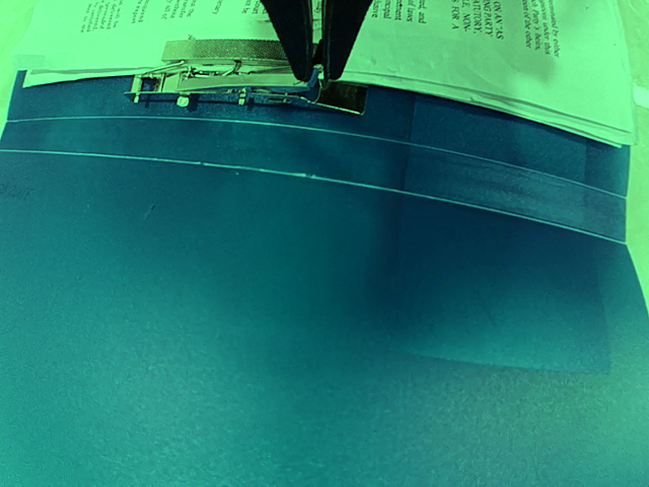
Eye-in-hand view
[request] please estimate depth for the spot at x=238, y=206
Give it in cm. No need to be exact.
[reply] 11 cm
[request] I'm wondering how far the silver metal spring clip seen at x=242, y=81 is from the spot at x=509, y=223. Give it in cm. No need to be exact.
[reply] 10 cm
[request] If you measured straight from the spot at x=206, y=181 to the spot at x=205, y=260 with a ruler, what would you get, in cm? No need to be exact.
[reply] 3 cm
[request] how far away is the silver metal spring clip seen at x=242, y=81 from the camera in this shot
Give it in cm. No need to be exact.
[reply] 11 cm
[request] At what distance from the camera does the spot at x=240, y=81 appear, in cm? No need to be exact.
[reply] 11 cm
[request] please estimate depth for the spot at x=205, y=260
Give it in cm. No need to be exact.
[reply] 10 cm
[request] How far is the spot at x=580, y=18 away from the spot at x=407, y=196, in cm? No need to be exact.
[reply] 12 cm
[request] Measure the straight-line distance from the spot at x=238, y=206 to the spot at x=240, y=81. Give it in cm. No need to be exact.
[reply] 4 cm
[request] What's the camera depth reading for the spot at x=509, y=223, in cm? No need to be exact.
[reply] 10 cm
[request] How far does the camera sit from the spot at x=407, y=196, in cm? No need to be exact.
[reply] 11 cm
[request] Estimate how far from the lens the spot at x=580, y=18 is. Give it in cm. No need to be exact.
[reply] 10 cm
